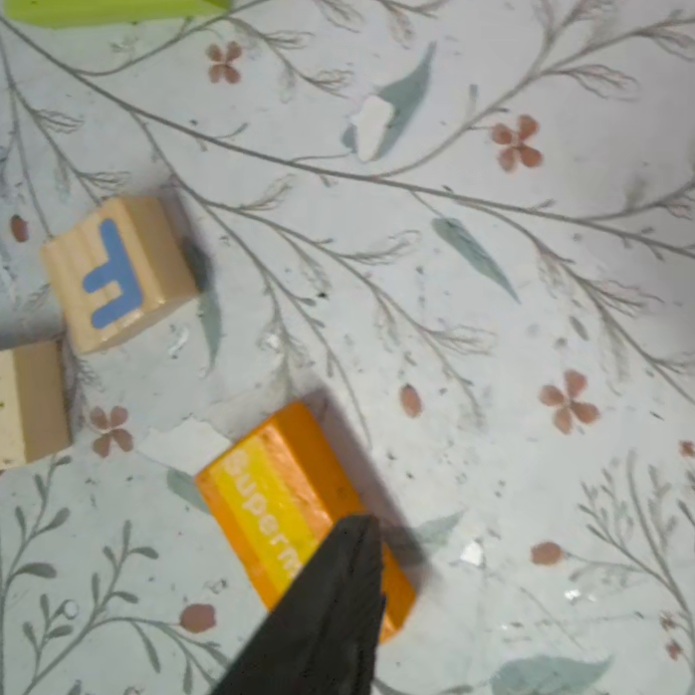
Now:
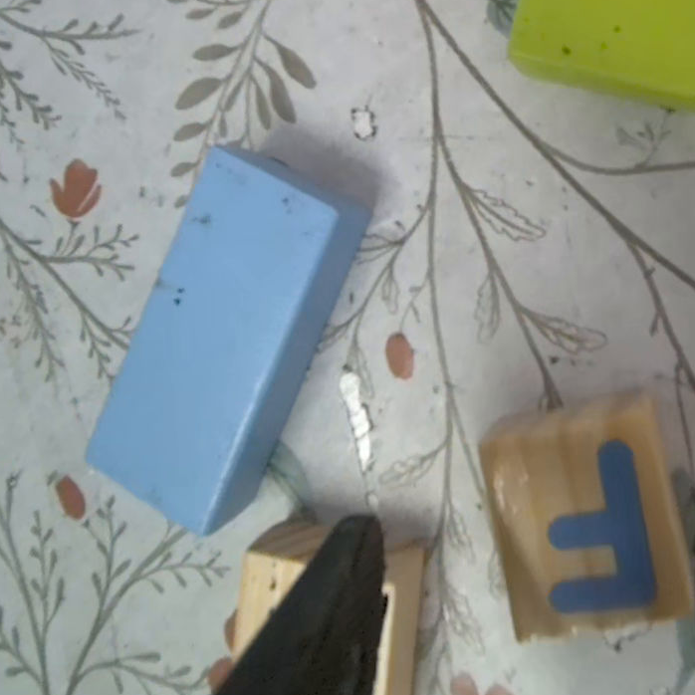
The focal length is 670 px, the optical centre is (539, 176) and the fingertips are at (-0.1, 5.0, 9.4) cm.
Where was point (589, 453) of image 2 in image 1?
[94, 231]
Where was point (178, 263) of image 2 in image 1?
out of view
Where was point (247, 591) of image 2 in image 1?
out of view
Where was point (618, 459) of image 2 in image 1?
[109, 229]
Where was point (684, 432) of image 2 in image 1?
[183, 215]
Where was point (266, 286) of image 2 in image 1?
out of view
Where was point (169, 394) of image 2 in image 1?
out of view
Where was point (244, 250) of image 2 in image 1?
out of view
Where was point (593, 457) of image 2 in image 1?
[96, 233]
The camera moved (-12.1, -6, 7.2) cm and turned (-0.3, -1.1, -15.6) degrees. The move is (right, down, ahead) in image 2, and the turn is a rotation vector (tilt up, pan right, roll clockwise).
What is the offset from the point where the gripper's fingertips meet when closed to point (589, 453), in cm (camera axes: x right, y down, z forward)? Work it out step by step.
In image 1: (94, 231)
Lens distortion: small
Without the rotation = (94, 231) rotated by (0.3, 1.1, 15.6) degrees = (114, 108)
Parallax in x = 114 - 589 = -475 px
Pixels from centre = 114 - 539 = -425 px
Depth = (focal length * move right - pixels from centre * move ahead) / parallax = (670 * (-12.1) - (-425) * 7.2) / (-475) = (-8107 - (-3060)) / (-475) = -5047 / (-475) = 10.6 cm
Right of the camera ≈ 0.8 cm
Down from the camera ≈ 4.1 cm
Offset = (right, down, depth) - fingertips = (0.8, 4.1, 10.6) - (-0.1, 5.0, 9.4) = (0.9, -0.9, 1.2) cm
Is that point where the fingertips would close? maybe
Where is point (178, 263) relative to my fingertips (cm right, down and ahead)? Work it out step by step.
In image 1: out of view, so can't triangulate
Estimated depth ≈ 12.3 cm
Right of the camera = (x - centre x) * depth / focal length = (178 - 539) * 12.3 / 670 = -6.6 cm
Down from the camera = (y - centre y) * depth / focal length = (263 - 176) * 12.3 / 670 = 1.6 cm
Offset = (right, down, depth) - fingertips = (-6.6, 1.6, 12.3) - (-0.1, 5.0, 9.4) = (-6.5, -3.4, 2.9) cm
Is that point where the fingertips would close? no
